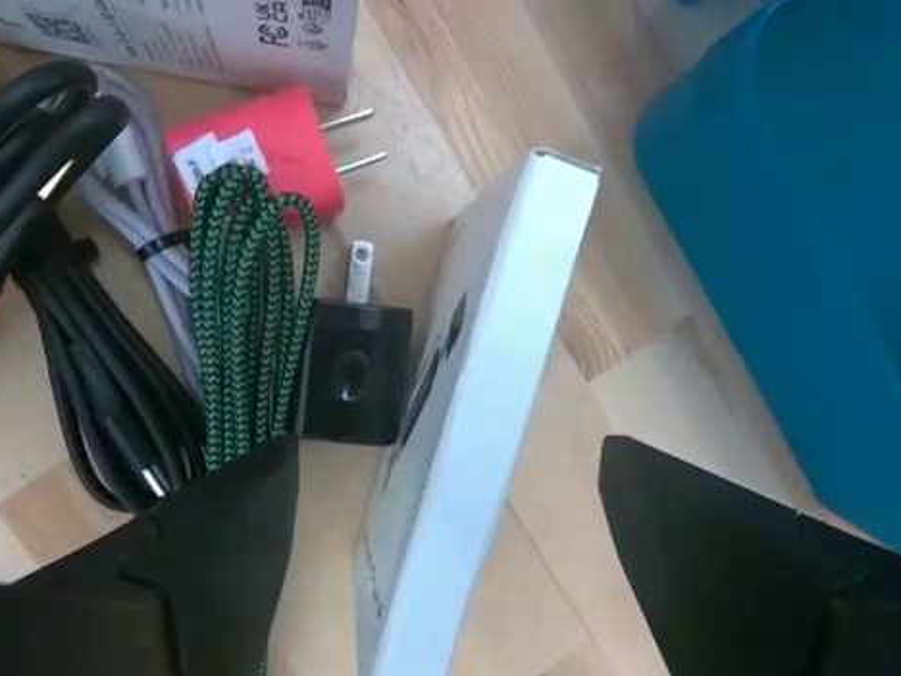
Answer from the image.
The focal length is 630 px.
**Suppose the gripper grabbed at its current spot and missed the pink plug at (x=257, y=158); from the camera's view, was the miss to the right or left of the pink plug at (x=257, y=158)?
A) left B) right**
B)

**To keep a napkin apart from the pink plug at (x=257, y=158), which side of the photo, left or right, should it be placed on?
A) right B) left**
A)

